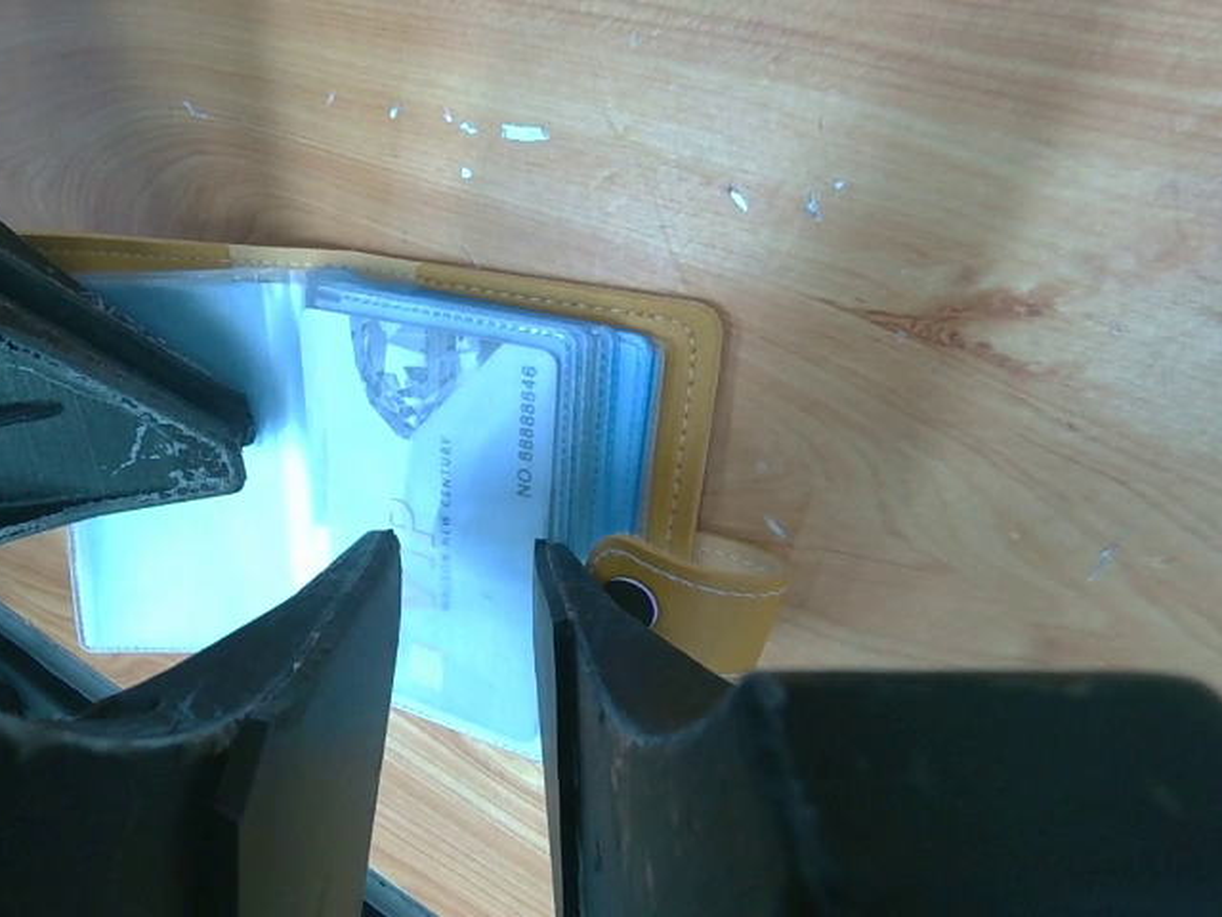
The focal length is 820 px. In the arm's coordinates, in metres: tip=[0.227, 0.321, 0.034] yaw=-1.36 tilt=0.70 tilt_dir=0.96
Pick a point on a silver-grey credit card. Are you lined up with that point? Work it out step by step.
Silver-grey credit card: at (487, 449)
Where the gripper would land if lowered straight down: (484, 535)
Offset right in the image ~ 0.001 m
Offset up in the image ~ 0.017 m
Image right, in the arm's axes = (cos(yaw), sin(yaw)) = (cos(-1.36), sin(-1.36)) = (0.209, -0.978)
Image up, in the arm's axes = (-sin(yaw), cos(yaw)) = (0.978, 0.209)
Move = offset right * image right + offset up * image up = 0.001 * (0.209, -0.978) + 0.017 * (0.978, 0.209) = (0.017, 0.003) m
New position = tip + move = (0.227, 0.321) + (0.017, 0.003) = (0.244, 0.324) m
Length of the move = sqrt(0.017**2 + 0.003**2) = 0.017 m
Lined up (within 0.02 m)? 0.017 < 0.02, so yes
